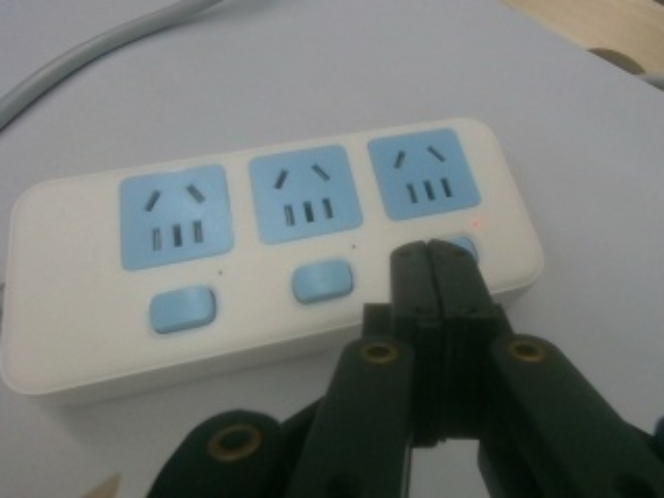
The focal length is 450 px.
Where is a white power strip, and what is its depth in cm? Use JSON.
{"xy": [260, 270], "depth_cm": 14.1}
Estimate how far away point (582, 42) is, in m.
0.270
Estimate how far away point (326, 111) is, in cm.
20.6
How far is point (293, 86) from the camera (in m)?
0.211
